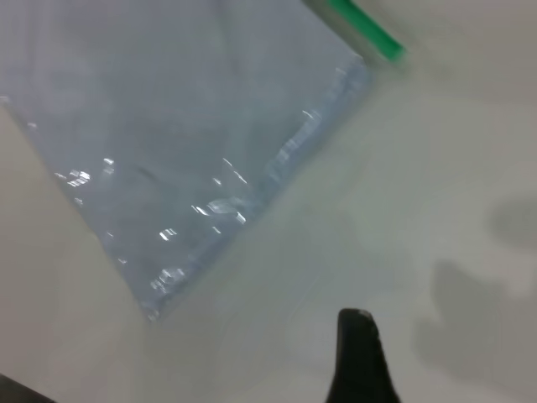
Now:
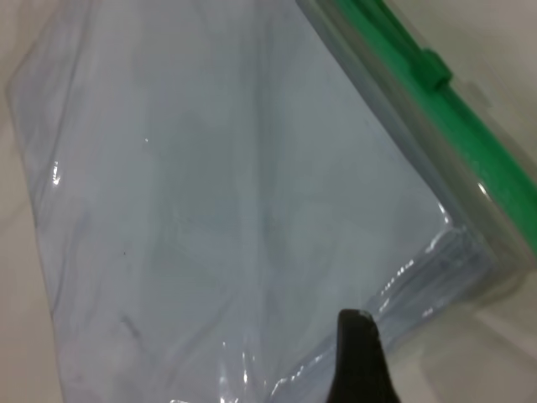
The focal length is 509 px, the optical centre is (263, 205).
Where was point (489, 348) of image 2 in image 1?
[365, 126]
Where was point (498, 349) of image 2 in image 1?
[369, 125]
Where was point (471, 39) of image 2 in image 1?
out of view
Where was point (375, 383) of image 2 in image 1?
on the gripper
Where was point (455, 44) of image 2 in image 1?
out of view
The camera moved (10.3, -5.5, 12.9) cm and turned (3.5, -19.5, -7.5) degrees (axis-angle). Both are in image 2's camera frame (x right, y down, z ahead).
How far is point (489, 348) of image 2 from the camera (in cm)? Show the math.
Same point in image 1: (365, 126)
Lens distortion: small
With the camera's turn undone = (365, 126) rotated by (-3.5, 19.5, 7.5) degrees = (574, 177)
Disparity in y = 177 - 348 = -171 px
Pixels from centre = 177 - 205 = -28 px
Depth = (focal length * move down - pixels from centre * move ahead) / disparity = (509 * (-5.5) - (-28) * 12.9) / (-171) = (-2799.5 - (-361.2)) / (-171) = -2438.3 / (-171) = 14.3 cm
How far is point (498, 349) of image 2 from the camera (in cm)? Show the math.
Same point in image 1: (369, 125)
Lens distortion: small
With the camera's turn undone = (369, 125) rotated by (-3.5, 19.5, 7.5) degrees = (579, 176)
Disparity in y = 176 - 349 = -173 px
Pixels from centre = 176 - 205 = -29 px
Depth = (focal length * move down - pixels from centre * move ahead) / disparity = (509 * (-5.5) - (-29) * 12.9) / (-173) = (-2799.5 - (-374.1)) / (-173) = -2425.4 / (-173) = 14.0 cm
